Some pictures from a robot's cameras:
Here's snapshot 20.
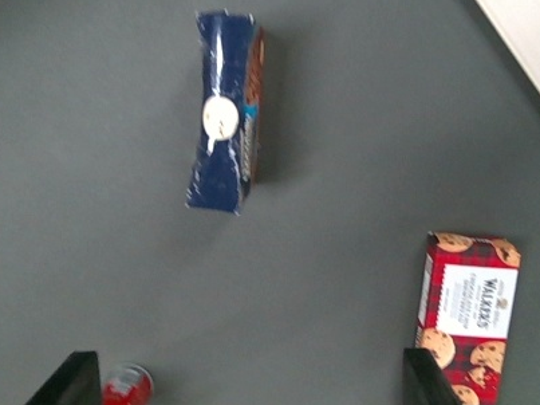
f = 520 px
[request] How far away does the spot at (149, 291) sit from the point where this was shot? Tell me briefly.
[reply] The spot at (149, 291) sits about 535 millimetres away.
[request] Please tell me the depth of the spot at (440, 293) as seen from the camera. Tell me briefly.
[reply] 480 millimetres or so.
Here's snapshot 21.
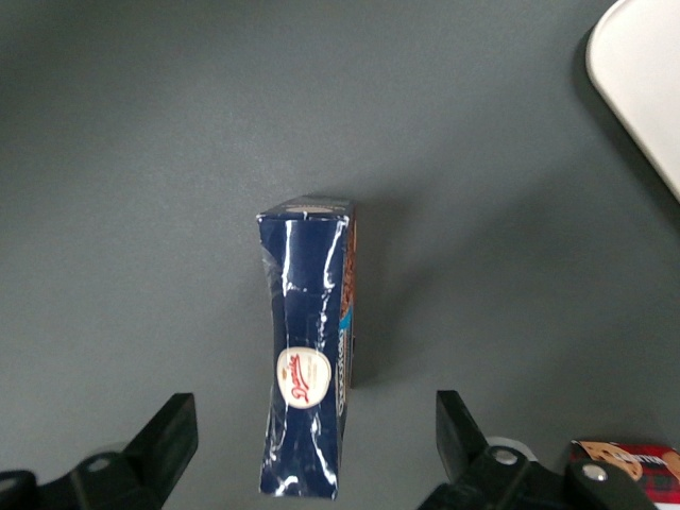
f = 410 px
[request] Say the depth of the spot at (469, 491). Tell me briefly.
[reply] About 84 millimetres from the camera.
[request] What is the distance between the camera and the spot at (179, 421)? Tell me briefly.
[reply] About 134 millimetres.
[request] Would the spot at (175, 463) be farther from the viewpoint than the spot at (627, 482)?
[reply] yes
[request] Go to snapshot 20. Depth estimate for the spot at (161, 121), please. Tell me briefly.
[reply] 495 millimetres.
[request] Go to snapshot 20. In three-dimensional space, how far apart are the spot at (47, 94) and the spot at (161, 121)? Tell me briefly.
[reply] About 112 millimetres apart.
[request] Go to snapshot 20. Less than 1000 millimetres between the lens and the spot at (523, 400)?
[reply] yes
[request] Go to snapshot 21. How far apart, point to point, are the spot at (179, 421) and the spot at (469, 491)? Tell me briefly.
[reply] approx 94 millimetres
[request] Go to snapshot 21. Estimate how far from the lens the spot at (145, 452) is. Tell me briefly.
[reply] About 114 millimetres from the camera.
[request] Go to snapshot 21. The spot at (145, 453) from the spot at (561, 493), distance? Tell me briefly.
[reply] Straight line: 107 millimetres.
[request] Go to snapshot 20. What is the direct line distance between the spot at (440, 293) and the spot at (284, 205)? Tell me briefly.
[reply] ~166 millimetres
